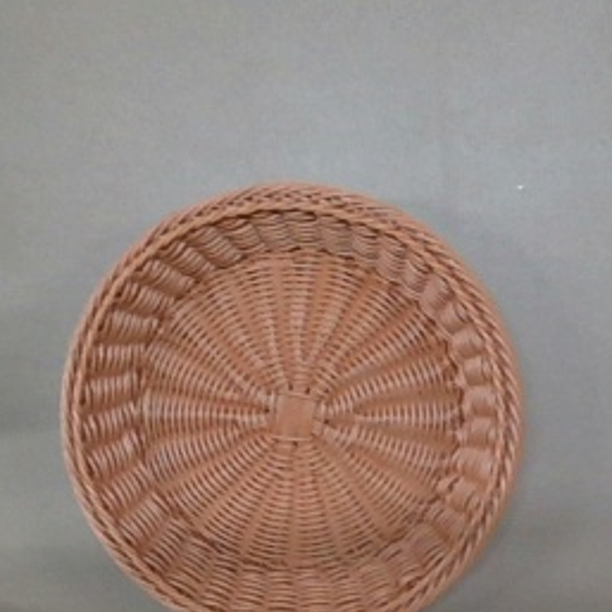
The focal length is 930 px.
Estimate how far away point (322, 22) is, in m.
0.603
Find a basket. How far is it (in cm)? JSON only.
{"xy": [289, 408], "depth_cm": 63.1}
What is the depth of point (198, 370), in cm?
62.9
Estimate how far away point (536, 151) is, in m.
0.613
